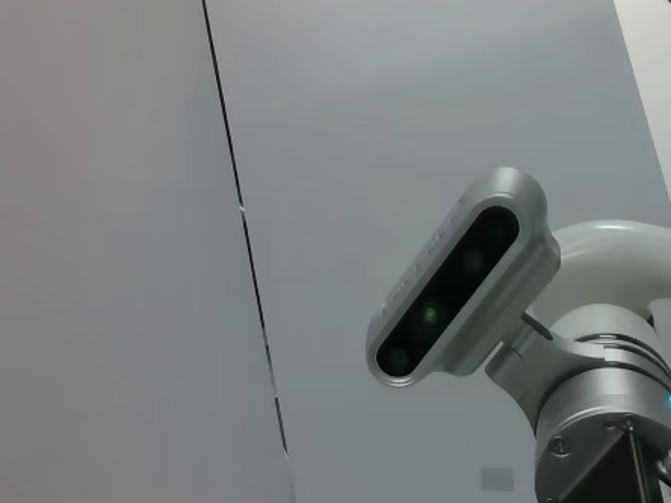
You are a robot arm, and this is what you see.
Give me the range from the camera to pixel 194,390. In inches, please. 31.4 inches
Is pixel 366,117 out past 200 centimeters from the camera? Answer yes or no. No
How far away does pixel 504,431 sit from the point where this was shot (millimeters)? 833 millimeters
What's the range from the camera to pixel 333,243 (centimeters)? 90.4 centimeters
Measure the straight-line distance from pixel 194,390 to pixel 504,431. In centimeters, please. 28.2 centimeters
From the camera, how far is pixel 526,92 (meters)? 0.856 meters
